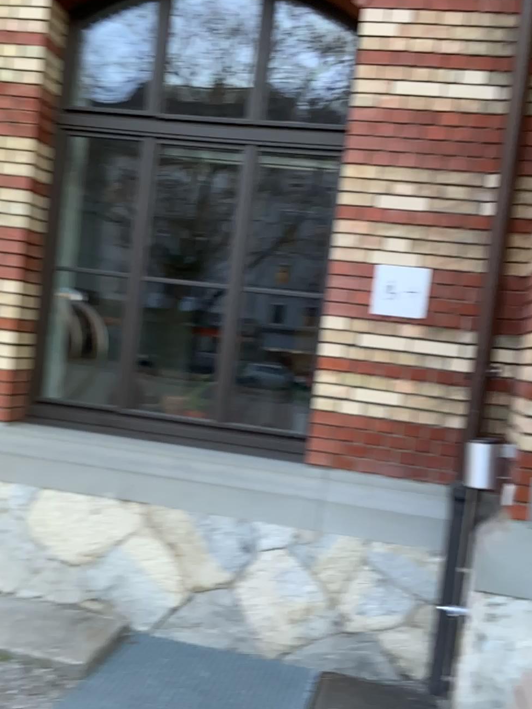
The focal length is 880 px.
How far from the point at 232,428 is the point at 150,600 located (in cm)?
103

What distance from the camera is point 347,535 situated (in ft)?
14.5

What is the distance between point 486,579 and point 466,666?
38cm

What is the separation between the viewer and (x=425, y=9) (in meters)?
4.44

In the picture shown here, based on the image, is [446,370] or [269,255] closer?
[446,370]

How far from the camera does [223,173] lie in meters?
4.88

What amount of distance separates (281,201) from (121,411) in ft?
4.84

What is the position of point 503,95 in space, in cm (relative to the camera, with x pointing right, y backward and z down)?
(116, -434, -126)

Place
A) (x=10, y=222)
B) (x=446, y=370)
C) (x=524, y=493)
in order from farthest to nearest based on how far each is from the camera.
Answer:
(x=10, y=222), (x=446, y=370), (x=524, y=493)

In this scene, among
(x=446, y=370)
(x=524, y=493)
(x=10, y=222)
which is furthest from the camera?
(x=10, y=222)

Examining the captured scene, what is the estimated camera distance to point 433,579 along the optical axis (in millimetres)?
4333

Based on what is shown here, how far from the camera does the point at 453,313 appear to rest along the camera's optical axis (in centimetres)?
433

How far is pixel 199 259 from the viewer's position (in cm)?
492

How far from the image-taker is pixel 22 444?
473 cm

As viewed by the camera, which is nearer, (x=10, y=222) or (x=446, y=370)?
(x=446, y=370)

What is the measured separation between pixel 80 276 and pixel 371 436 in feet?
6.13

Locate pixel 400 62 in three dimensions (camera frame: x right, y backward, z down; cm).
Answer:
(68, -447, -147)

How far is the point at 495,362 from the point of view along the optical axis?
3.97 meters

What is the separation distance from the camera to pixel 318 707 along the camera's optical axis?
3.86 m

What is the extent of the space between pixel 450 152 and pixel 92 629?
2.96 metres

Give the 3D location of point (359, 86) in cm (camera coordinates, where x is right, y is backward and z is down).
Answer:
(47, -450, -135)

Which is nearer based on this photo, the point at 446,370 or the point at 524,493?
the point at 524,493

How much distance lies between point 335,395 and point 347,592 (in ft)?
3.27
